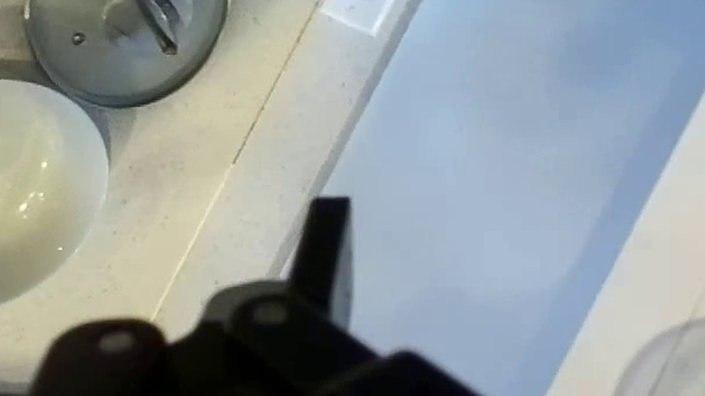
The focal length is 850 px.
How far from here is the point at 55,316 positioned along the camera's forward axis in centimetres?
78.3

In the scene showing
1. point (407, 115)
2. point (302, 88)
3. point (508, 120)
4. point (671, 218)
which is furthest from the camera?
point (302, 88)

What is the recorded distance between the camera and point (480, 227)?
0.672 meters

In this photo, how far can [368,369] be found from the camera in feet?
0.326

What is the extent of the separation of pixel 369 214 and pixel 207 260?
0.186 metres

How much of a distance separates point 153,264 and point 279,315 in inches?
28.83

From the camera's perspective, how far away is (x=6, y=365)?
77.6cm

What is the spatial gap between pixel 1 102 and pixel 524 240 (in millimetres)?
403

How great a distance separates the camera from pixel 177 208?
2.682 ft

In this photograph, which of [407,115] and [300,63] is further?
[300,63]

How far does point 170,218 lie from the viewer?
32.15 inches

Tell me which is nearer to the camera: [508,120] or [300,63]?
[508,120]

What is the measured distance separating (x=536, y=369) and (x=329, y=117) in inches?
11.71

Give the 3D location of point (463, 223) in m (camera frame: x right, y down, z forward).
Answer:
(0.090, 0.020, 0.681)

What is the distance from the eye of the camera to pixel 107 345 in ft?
0.363

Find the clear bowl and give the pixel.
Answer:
[667, 367]

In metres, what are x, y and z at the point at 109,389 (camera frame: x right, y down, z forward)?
(-0.028, 0.022, 0.104)

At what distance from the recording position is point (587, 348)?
0.938 feet
